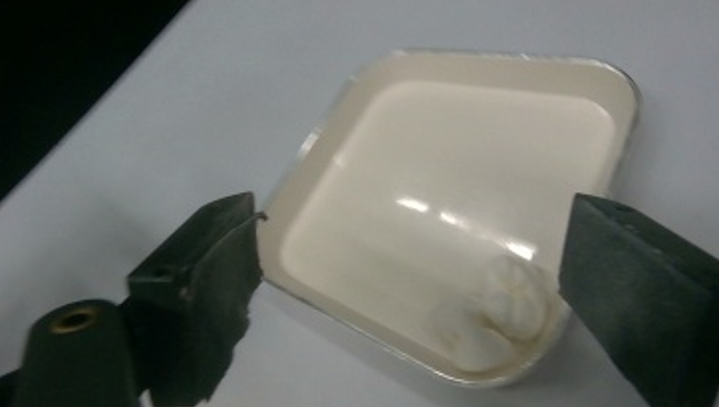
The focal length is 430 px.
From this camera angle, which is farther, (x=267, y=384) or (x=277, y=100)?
(x=277, y=100)

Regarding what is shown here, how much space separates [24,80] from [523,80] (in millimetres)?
782

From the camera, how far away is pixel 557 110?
8.01 inches

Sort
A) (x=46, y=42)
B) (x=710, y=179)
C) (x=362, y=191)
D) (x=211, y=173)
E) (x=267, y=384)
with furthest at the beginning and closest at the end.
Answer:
(x=46, y=42) > (x=211, y=173) > (x=362, y=191) > (x=267, y=384) > (x=710, y=179)

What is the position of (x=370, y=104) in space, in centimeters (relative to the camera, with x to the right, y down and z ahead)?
(0.7, -6.0, 26.1)

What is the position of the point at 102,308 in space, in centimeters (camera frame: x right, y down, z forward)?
(-4.0, 1.6, 6.8)

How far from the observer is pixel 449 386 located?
16.2cm

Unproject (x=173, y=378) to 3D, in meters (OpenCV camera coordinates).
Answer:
(-0.030, 0.029, 0.071)

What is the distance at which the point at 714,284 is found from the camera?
6.2 centimetres

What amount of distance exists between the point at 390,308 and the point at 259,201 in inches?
4.55

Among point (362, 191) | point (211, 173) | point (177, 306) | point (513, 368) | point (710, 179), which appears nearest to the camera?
point (177, 306)

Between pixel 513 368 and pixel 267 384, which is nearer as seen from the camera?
pixel 513 368

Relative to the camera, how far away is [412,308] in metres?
0.183

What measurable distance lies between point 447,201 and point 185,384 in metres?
0.153

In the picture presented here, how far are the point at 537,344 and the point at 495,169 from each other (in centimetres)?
8.7

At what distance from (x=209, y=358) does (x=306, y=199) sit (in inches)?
6.61

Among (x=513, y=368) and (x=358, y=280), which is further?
(x=358, y=280)

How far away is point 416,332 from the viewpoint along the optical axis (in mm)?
176

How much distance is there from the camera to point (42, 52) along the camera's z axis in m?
0.685

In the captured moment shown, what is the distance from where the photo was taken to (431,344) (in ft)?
0.559

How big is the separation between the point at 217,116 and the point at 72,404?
1.018 ft

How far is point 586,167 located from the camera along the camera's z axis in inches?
7.16

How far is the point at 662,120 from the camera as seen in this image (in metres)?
0.181
